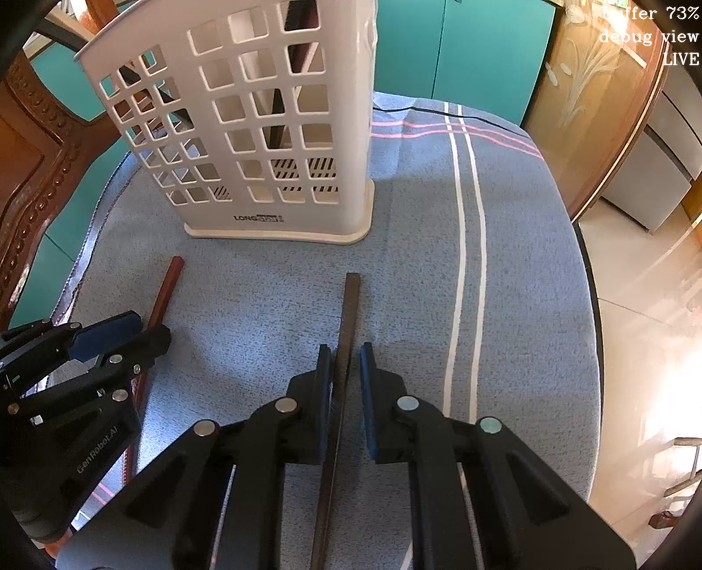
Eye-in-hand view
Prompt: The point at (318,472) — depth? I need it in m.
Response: 0.100

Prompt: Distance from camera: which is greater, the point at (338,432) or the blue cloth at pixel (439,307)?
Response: blue cloth at pixel (439,307)

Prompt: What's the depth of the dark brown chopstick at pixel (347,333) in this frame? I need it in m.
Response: 0.129

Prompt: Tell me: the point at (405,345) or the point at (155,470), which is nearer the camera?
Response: point at (155,470)

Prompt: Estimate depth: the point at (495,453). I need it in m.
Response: 0.053

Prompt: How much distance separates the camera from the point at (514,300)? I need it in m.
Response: 0.128

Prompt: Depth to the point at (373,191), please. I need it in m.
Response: 0.170

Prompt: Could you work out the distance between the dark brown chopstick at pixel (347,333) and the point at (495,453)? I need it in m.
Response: 0.088

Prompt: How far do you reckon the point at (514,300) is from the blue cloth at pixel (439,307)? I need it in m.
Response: 0.045

